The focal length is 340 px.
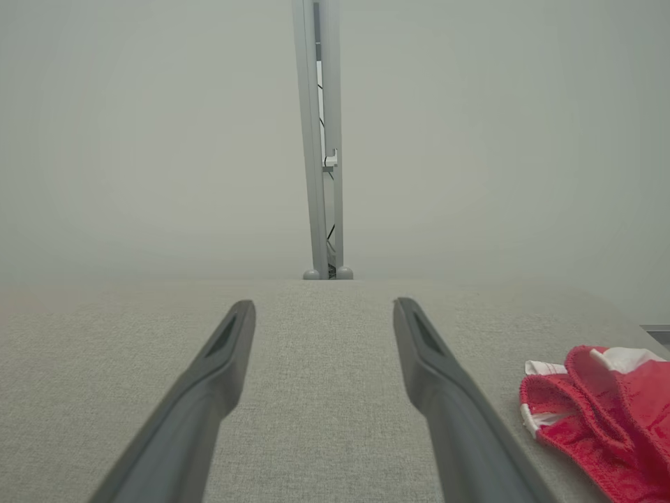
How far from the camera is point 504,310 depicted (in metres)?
0.414

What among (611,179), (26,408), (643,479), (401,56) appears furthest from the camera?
(611,179)

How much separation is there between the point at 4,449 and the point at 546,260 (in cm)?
92.6

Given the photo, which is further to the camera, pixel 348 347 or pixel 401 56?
pixel 401 56

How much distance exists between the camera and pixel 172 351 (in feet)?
1.123

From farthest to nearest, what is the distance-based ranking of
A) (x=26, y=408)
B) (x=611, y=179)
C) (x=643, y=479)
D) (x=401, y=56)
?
(x=611, y=179) > (x=401, y=56) > (x=26, y=408) > (x=643, y=479)

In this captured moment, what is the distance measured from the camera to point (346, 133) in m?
0.700

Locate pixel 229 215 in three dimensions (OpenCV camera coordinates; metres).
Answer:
(-0.232, -0.078, 0.760)

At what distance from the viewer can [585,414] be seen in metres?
0.231

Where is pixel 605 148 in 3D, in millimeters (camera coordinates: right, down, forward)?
(520, -198, 689)

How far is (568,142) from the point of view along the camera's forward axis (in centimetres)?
68.7

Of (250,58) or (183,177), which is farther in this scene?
(183,177)

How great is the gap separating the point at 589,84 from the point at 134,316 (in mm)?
834

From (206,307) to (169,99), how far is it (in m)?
0.463

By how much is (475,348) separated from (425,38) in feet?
1.796

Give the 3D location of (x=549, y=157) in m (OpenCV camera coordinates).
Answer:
(0.417, -0.182, 0.700)

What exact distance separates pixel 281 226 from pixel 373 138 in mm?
263

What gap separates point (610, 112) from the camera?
2.177ft

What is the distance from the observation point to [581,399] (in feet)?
0.783

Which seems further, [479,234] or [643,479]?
[479,234]

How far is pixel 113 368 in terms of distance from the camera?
12.67 inches

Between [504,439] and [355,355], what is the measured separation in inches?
11.08

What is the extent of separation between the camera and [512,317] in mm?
401
